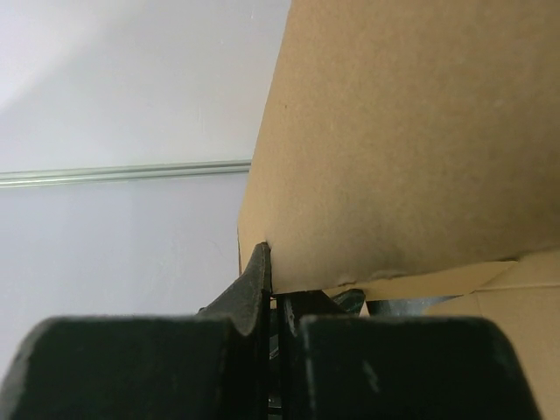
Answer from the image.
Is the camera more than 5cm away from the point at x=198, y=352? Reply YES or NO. NO.
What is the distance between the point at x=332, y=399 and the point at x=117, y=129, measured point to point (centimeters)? approx 86.9cm
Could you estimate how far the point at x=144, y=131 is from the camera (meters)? 0.811m or so.
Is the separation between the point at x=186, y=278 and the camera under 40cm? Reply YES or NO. NO.
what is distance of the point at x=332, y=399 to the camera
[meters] I'd estimate 0.034m.
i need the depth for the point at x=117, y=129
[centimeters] It's about 78.8cm away.
